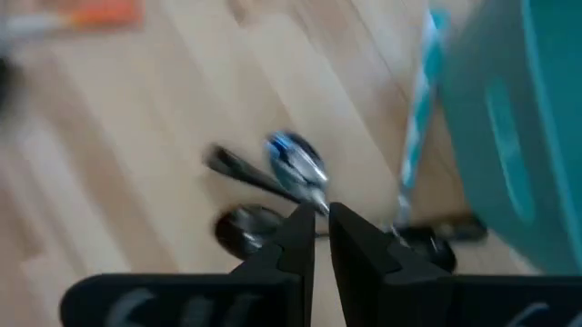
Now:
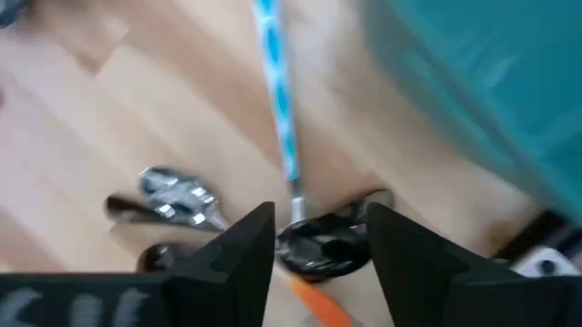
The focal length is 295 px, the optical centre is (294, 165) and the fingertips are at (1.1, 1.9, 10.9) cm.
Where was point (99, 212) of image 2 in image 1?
[196, 154]
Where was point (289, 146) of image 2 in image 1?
[414, 155]
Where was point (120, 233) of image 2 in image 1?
[208, 181]
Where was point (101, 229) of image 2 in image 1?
[192, 172]
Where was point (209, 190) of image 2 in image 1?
[325, 171]
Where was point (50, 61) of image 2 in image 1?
[208, 8]
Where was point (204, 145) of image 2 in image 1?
[327, 130]
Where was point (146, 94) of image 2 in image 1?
[287, 64]
